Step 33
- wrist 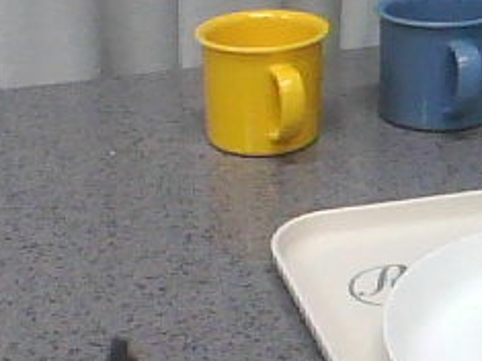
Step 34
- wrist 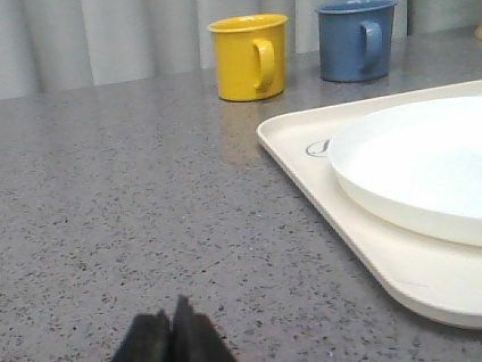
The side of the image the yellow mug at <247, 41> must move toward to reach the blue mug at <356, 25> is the right.
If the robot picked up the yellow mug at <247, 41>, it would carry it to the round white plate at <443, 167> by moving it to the right in the frame.
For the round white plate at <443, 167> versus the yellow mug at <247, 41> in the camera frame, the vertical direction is down.
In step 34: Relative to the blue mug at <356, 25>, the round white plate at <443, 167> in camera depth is closer.
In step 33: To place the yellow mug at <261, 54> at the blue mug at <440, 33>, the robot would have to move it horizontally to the right in the image.
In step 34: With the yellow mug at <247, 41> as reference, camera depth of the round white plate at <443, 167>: closer.
